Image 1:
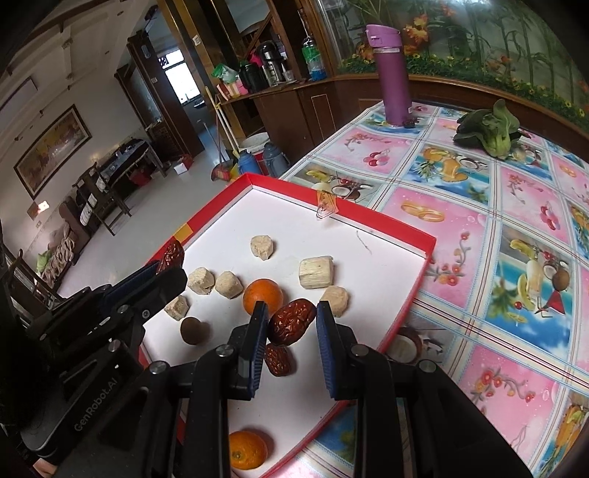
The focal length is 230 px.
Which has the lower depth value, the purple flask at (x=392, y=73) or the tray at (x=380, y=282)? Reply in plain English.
That would be the tray.
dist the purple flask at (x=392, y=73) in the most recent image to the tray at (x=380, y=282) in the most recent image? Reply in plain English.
Somewhere around 38.0 centimetres.
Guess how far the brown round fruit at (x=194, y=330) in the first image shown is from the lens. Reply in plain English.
17.5 centimetres, roughly.
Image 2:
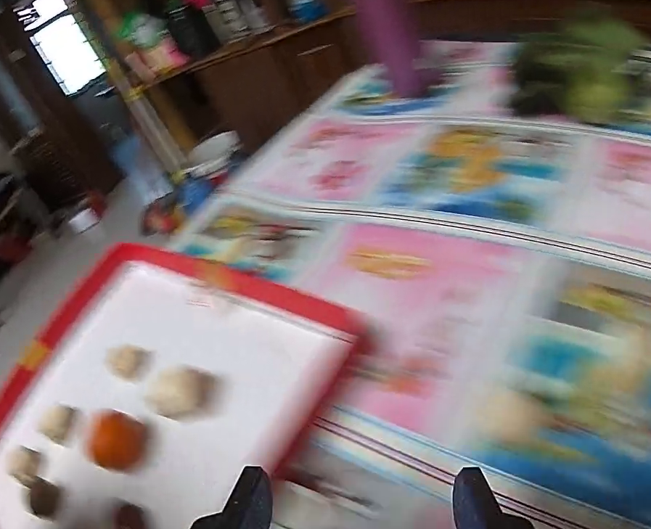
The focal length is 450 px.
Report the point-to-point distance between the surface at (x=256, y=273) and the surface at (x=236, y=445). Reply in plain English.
13.6 centimetres
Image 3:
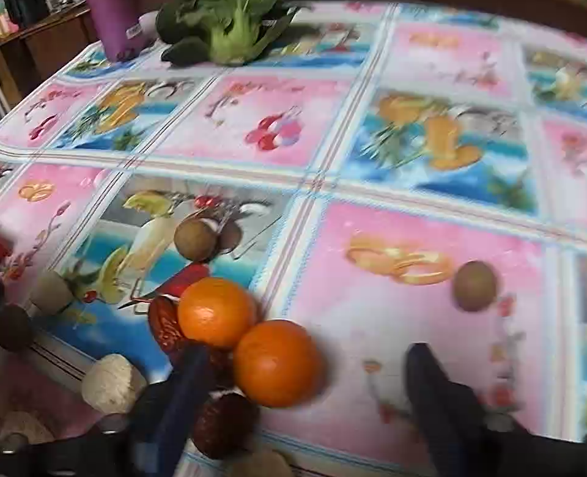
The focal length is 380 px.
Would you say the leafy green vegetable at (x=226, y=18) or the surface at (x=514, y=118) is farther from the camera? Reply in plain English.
The farther one is the leafy green vegetable at (x=226, y=18).
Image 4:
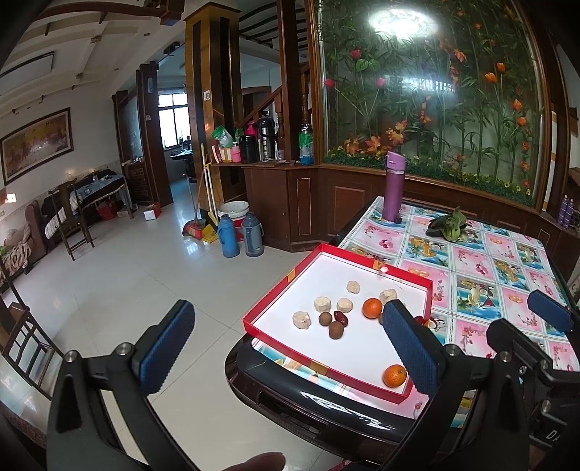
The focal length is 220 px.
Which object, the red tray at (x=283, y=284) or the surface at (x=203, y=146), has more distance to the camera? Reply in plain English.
Farther: the surface at (x=203, y=146)
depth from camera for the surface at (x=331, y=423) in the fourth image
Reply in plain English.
19.5 centimetres, roughly.
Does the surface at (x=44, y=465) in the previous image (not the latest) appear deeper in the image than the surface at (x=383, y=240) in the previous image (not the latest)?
No
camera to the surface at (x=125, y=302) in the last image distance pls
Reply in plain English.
I'd estimate 130.4 centimetres.
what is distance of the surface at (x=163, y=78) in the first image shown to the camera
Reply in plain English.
Its depth is about 218.1 centimetres.
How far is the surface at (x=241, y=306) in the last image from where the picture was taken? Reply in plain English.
It's about 133.4 centimetres away.
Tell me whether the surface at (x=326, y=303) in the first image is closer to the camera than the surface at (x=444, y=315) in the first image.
Yes
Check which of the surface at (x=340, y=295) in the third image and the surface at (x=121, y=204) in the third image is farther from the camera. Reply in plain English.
The surface at (x=121, y=204) in the third image, I'd say.
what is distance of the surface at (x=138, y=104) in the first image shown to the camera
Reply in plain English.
Looks like 290.1 centimetres.
